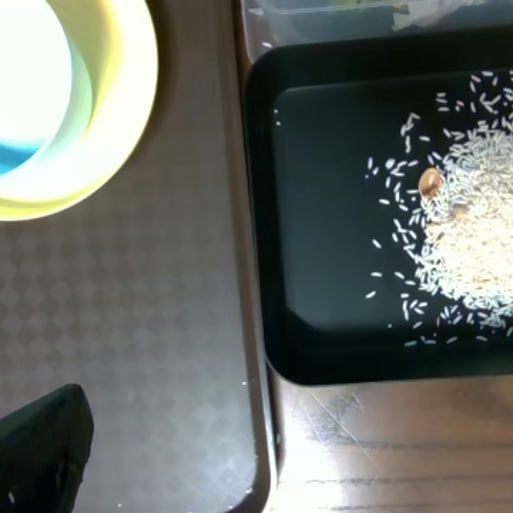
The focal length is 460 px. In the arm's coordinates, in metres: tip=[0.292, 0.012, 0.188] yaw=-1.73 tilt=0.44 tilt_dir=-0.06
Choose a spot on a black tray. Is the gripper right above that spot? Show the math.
Black tray: pixel (334, 91)
Going straight down, the gripper lands at: (325, 313)
Offset right in the picture ≈ 0.005 m
Offset up in the picture ≈ 0.139 m
Picture right, in the arm's axes = (cos(yaw), sin(yaw)) = (cos(-1.73), sin(-1.73)) = (-0.159, -0.987)
Picture up, in the arm's axes = (-sin(yaw), cos(yaw)) = (0.987, -0.159)
Move = offset right × picture right + offset up × picture up = 0.005 × (-0.159, -0.987) + 0.139 × (0.987, -0.159) = (0.136, -0.027) m
New position = tip + move = (0.292, 0.012) + (0.136, -0.027) = (0.428, -0.015) m
Length of the move = √(0.136² + (-0.027)²) = 0.139 m
Lined up (within 0.02 m)? 0.139 ≥ 0.02, so no
